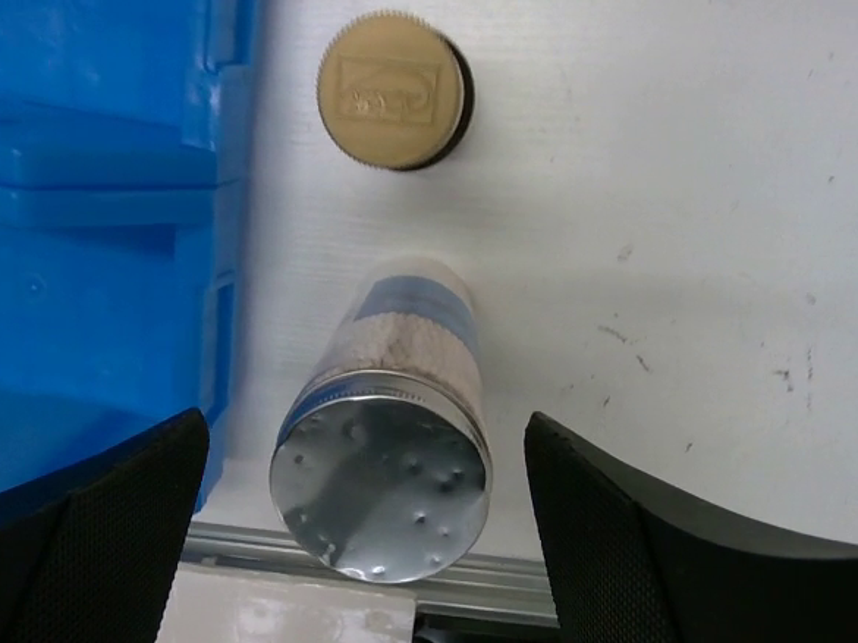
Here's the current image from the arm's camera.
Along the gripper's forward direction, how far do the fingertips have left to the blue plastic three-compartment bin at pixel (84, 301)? Around 12.7 cm forward.
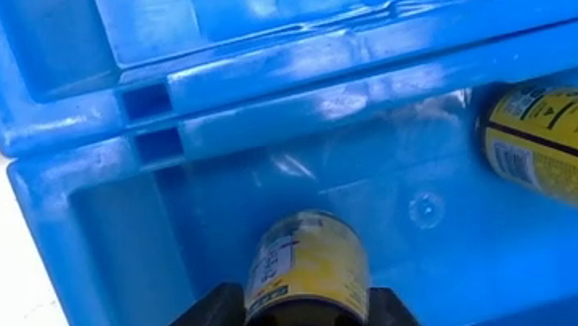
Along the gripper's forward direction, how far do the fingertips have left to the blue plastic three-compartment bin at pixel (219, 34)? Around 13.4 cm forward.
